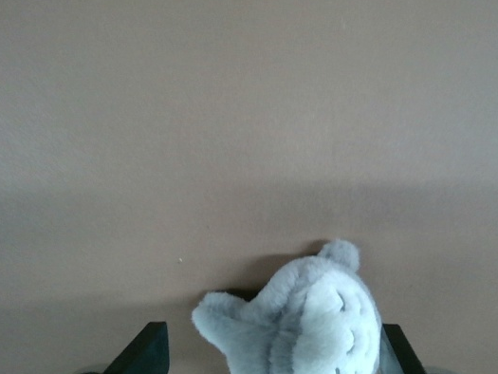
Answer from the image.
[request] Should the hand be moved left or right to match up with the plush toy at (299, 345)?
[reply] right
